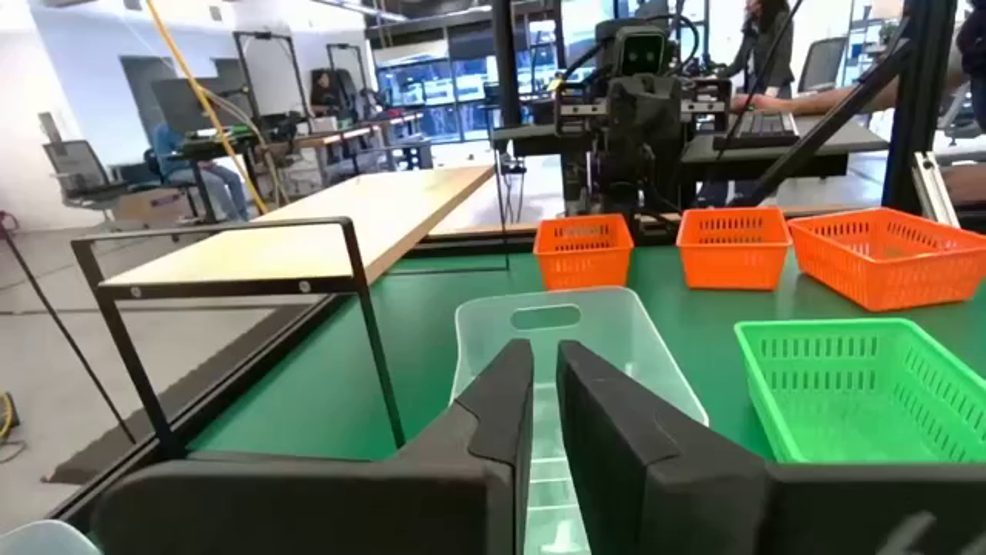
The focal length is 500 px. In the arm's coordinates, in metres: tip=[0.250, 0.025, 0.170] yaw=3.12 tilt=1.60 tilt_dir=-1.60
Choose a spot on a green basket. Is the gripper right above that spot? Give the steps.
Green basket: at (868, 398)
Going straight down, the gripper lands: below the picture
Error right in the picture ≈ 0.239 m
Error up in the picture ≈ 0.216 m
Picture right, in the arm's axes = (cos(yaw), sin(yaw)) = (cos(3.12), sin(3.12)) = (-1.000, 0.022)
Picture up, in the arm's axes = (-sin(yaw), cos(yaw)) = (-0.022, -1.000)
Move = error right · picture right + error up · picture up = 0.239 · (-1.000, 0.022) + 0.216 · (-0.022, -1.000) = (-0.244, -0.211) m
Goal = tip + move = (0.250, 0.025) + (-0.244, -0.211) = (0.006, -0.186) m
Length of the move = √((-0.244)² + (-0.211)²) = 0.323 m
Lined up (within 0.02 m)? 0.323 ≥ 0.02, so no
